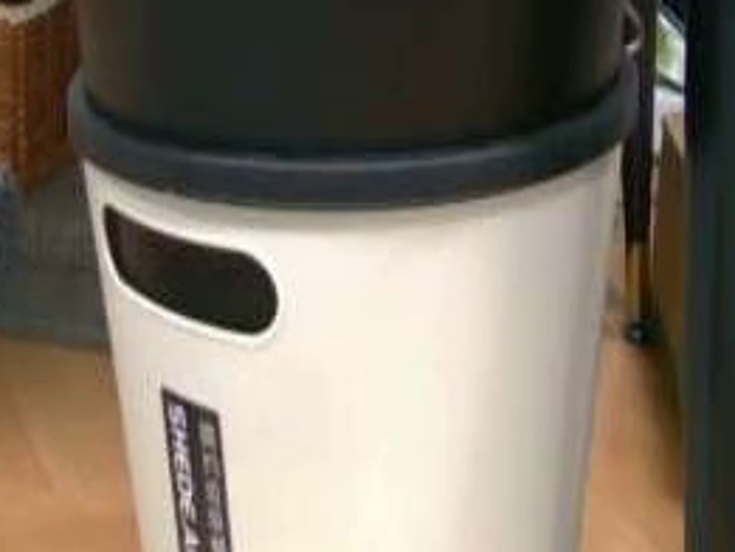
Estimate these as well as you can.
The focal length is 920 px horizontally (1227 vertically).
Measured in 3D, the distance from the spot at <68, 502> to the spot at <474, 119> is 69.4 centimetres.
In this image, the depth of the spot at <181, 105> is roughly 28.0 centimetres.
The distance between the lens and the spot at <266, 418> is 30.3 centimetres.
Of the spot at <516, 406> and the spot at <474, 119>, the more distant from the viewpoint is the spot at <516, 406>.
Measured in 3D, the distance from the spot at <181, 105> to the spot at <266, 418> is 8.2 centimetres.
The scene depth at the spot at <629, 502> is 88.4 centimetres.
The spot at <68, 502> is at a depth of 85.8 centimetres.
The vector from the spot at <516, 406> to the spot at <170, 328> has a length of 11.9 centimetres.
